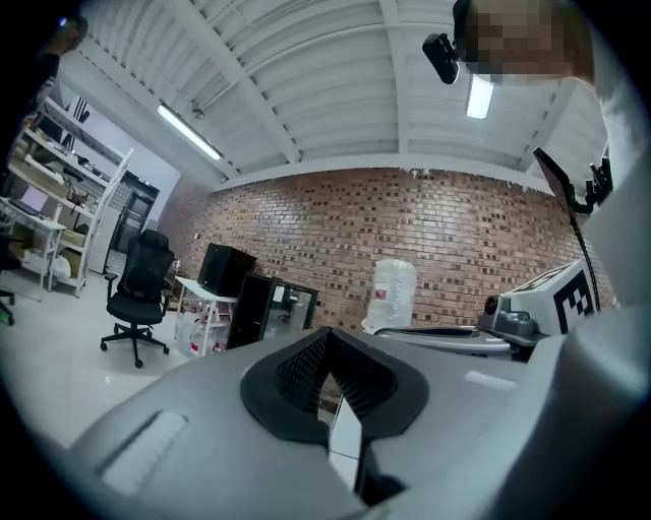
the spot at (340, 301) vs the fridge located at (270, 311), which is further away the spot at (340, 301)
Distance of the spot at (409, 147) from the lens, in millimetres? 1488 millimetres
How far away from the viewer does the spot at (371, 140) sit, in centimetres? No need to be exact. 159 centimetres
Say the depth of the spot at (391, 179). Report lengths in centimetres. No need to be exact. 140 centimetres
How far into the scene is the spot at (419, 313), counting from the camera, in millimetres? 996 millimetres
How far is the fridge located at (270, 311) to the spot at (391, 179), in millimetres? 1618 millimetres
